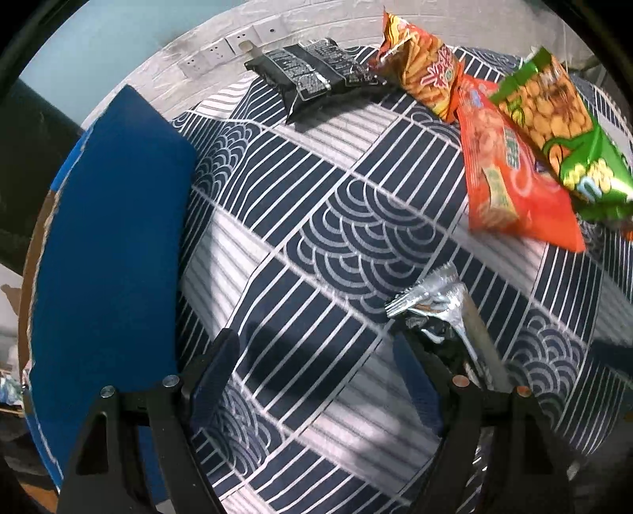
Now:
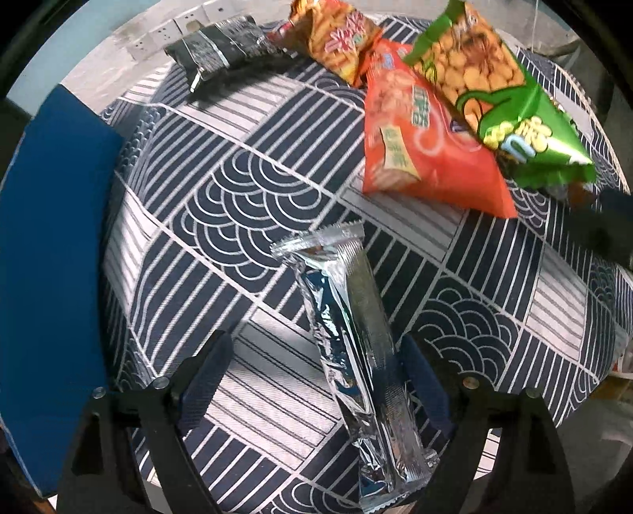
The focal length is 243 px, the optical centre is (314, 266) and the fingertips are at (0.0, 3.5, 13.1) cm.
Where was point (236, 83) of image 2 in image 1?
[332, 107]
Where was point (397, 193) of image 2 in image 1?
[498, 230]
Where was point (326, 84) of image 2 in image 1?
[420, 116]
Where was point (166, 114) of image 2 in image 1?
[260, 132]
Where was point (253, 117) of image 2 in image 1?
[358, 145]
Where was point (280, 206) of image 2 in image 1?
[399, 239]
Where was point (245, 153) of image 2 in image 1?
[358, 182]
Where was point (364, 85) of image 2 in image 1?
[455, 121]
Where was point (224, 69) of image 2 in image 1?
[325, 91]
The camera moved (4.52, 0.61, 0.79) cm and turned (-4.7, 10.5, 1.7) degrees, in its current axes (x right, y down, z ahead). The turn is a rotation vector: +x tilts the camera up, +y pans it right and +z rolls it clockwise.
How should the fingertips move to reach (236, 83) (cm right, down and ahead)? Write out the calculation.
Match in image 1: (332, 107)
Lens distortion: too large to triangulate
Depth by eye: about 15.5 cm
Right of the camera: about -6.6 cm
Down from the camera: about -15.6 cm
Offset = (right, down, depth) - fingertips = (-6.6, -15.6, 15.5) - (0.0, 3.5, 13.1) = (-6.6, -19.1, 2.4) cm
Between the fingers? no
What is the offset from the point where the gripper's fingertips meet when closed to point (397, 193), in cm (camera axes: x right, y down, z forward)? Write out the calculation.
Match in image 1: (498, 230)
Lens distortion: too large to triangulate
Depth by eye: about 13.6 cm
Right of the camera: about 5.0 cm
Down from the camera: about -4.4 cm
Offset = (right, down, depth) - fingertips = (5.0, -4.4, 13.6) - (0.0, 3.5, 13.1) = (5.0, -7.9, 0.5) cm
Between the fingers? no
